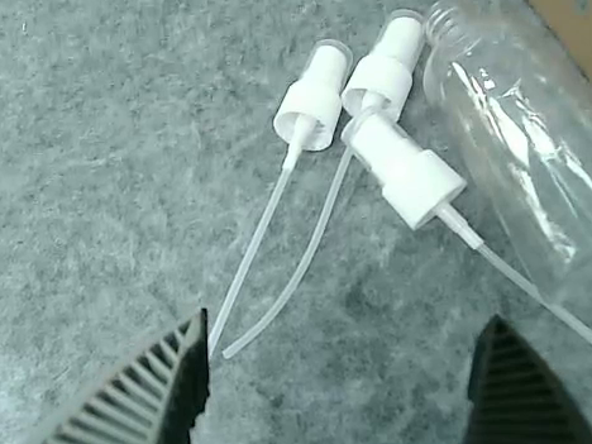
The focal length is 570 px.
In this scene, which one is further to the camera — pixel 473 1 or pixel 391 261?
pixel 473 1

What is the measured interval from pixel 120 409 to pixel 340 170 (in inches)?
5.65

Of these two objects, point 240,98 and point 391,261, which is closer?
point 391,261

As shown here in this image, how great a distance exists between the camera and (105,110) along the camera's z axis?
260 mm

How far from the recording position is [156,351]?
0.107m

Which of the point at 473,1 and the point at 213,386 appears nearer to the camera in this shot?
the point at 213,386

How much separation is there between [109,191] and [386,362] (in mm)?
133

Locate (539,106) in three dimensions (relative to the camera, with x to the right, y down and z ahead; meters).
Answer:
(0.088, -0.042, 0.213)

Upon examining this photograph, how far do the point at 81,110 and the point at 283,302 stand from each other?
0.141m

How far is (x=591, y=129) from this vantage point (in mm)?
205

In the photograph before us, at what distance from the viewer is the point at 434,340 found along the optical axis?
0.603 feet

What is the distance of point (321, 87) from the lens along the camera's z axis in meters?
0.220

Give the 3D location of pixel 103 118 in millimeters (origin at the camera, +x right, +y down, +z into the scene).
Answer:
(-88, -48, 258)

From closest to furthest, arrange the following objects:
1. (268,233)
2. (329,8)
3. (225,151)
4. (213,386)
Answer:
1. (213,386)
2. (268,233)
3. (225,151)
4. (329,8)

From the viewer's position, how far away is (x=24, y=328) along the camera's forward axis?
8.38 inches

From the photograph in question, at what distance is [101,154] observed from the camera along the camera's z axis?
0.247m

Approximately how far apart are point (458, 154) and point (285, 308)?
8.5 cm

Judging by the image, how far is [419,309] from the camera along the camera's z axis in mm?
190

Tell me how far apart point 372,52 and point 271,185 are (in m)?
0.065

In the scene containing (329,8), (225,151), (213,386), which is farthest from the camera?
(329,8)

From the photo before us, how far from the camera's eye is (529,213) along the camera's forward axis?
0.649ft

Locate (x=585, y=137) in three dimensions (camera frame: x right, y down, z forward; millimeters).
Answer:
(99, -29, 204)

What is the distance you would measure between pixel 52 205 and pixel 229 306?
0.096m
